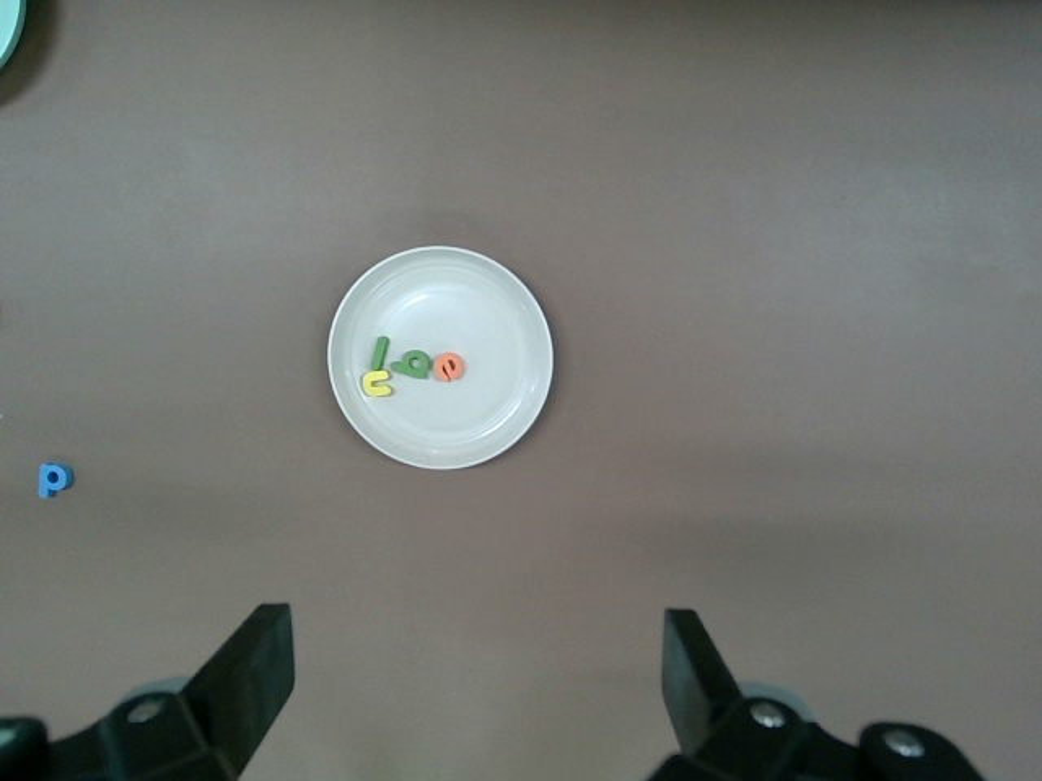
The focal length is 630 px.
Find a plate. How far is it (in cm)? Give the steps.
Location: (443, 394)
Endpoints: (328, 357), (552, 357)
Size in the image = 552 − 328 = 224 px
Actual size ≈ 20.0 cm
Distance = focal length × actual size / size in the image = 630 × 20.0 / 224 = 56.2 cm
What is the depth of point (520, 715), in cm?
63.7
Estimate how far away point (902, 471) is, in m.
0.60
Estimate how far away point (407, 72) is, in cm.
54.5
